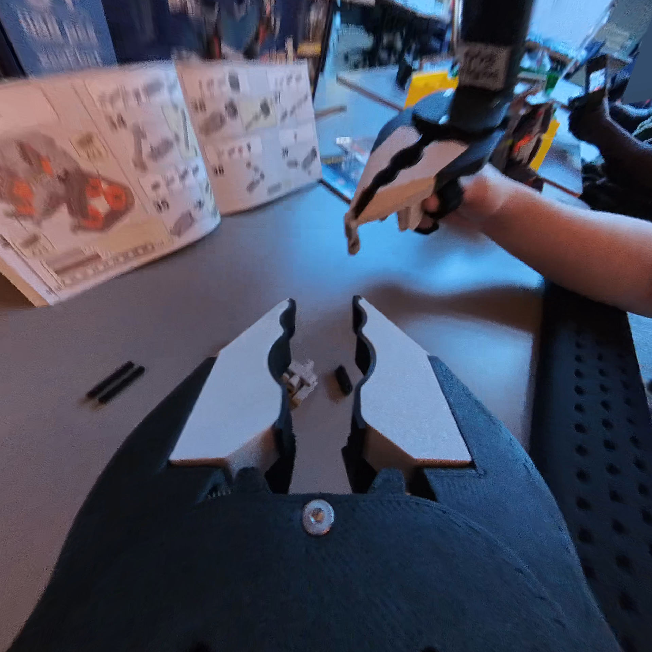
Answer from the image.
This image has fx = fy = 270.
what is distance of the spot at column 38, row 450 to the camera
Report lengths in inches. 6.2
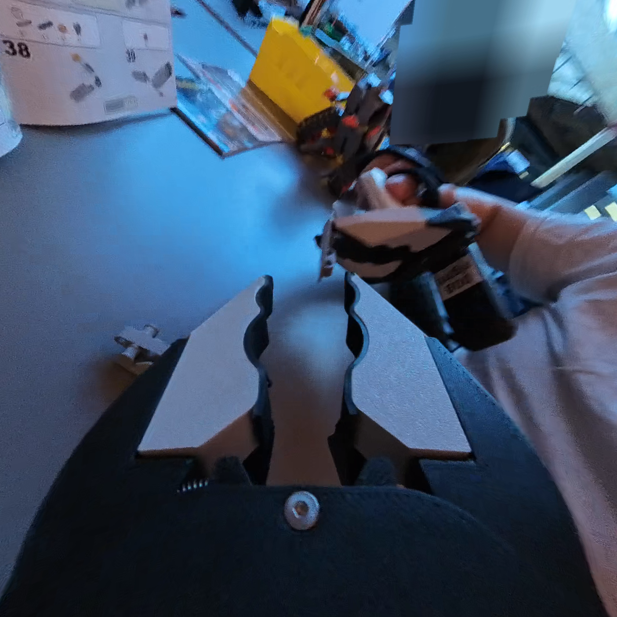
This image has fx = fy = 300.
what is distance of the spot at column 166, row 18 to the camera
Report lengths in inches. 11.1
